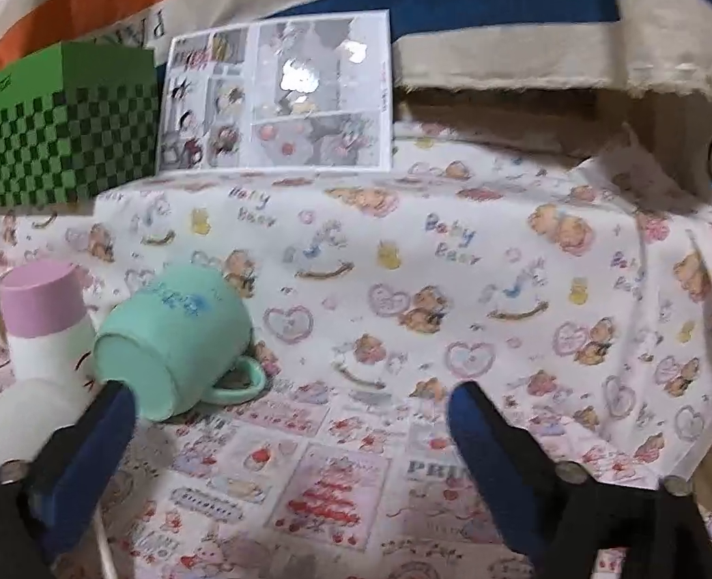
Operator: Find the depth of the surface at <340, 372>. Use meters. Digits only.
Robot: 0.312
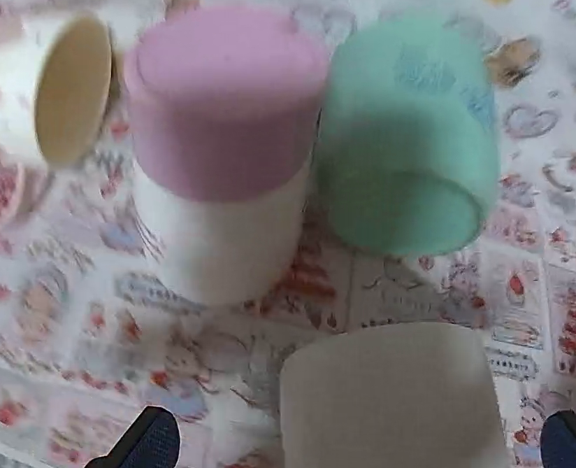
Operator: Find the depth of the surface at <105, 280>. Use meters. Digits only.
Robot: 0.192
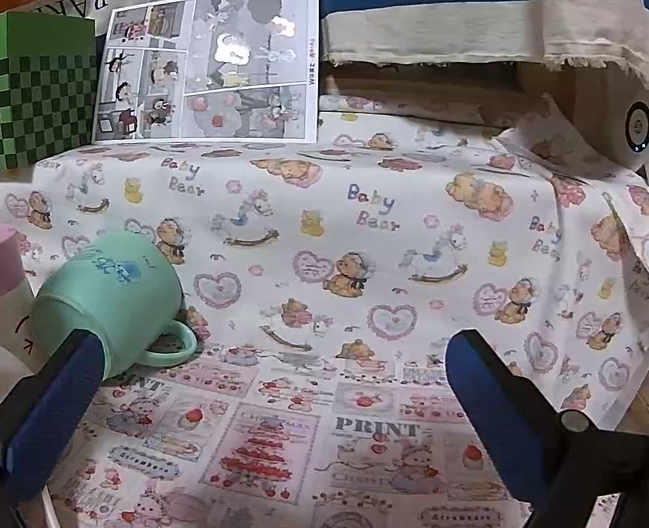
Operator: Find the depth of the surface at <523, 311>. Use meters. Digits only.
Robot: 0.289
